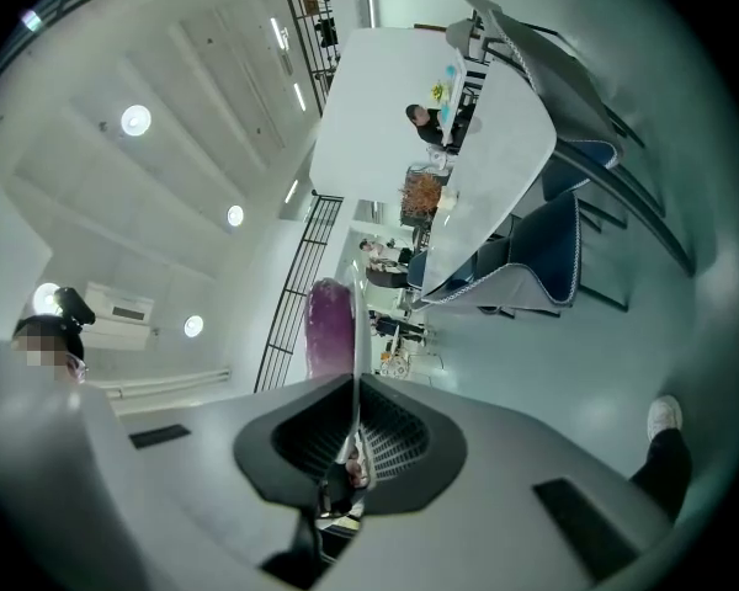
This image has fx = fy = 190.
Point (430, 170) sits 10.4 ft from the camera.
From the viewpoint of this photo, point (460, 360) is 6.6 ft away.
Of point (195, 245) and point (221, 302), nearest the camera position is point (195, 245).
The distance from the camera to point (222, 180) is 12.4 ft.
Looking at point (260, 356) and point (347, 154), the camera sits closer to point (347, 154).
The estimated distance from point (430, 170) to point (221, 302) is 20.8 ft.
The distance from point (347, 154) to point (460, 360) is 14.3 ft.
